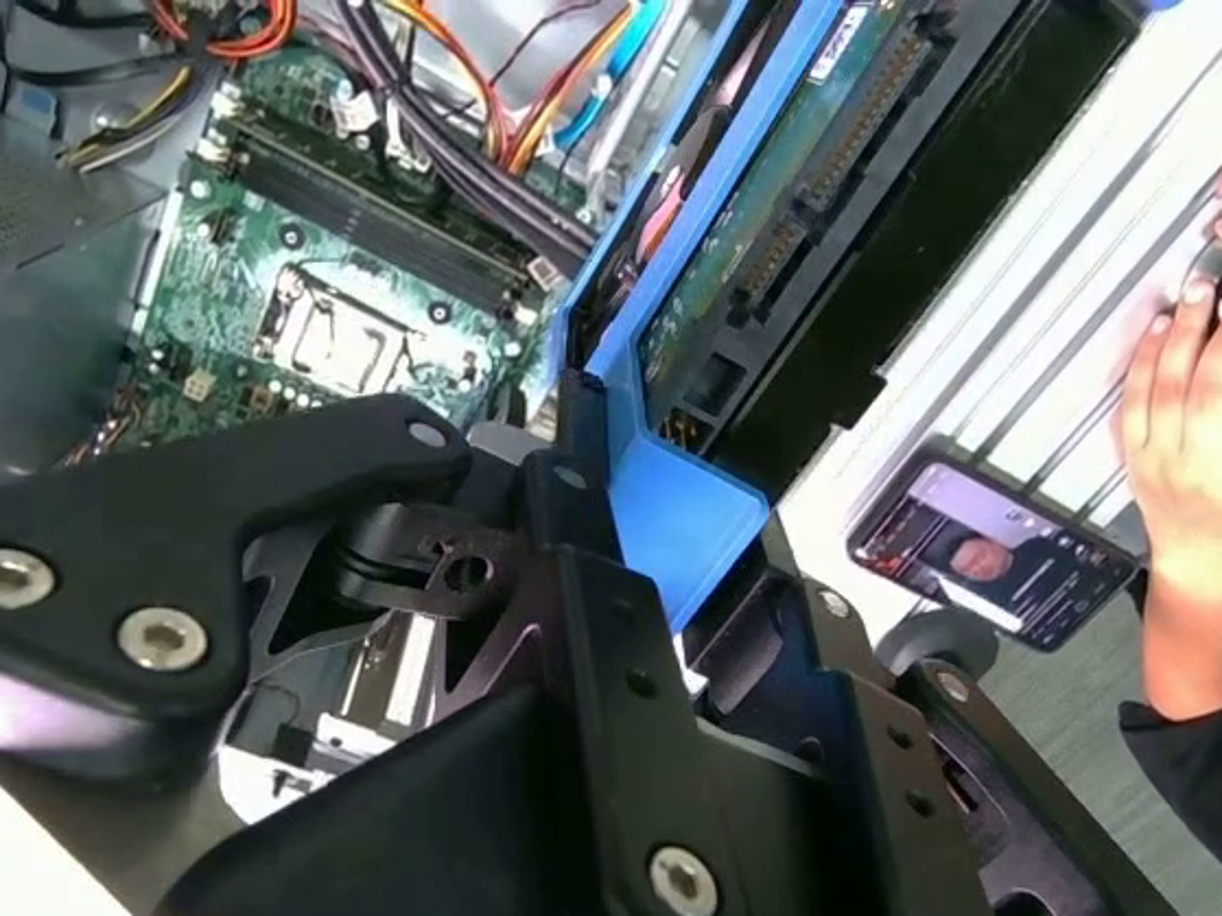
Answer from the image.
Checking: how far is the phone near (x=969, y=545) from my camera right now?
Around 49.1 cm
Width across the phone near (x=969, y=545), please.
Around 7.4 cm
